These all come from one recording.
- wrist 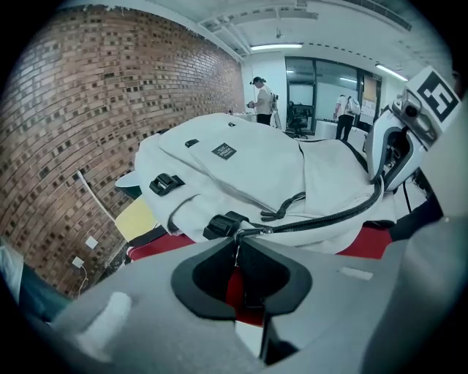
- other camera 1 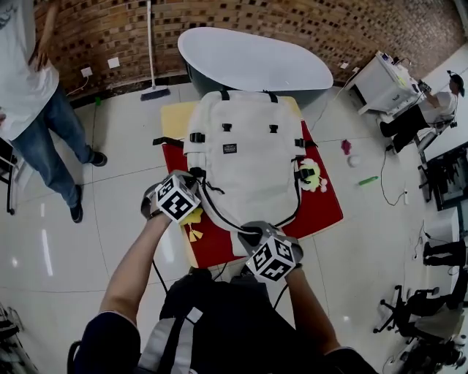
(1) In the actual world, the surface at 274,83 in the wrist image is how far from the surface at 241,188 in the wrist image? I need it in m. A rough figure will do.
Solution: Approx. 4.0m.
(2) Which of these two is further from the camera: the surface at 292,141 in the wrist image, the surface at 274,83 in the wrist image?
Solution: The surface at 274,83 in the wrist image.
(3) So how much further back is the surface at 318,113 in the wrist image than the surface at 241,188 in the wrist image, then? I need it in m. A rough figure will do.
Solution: Approx. 2.5m.
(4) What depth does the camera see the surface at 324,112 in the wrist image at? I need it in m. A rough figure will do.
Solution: Approx. 2.6m.
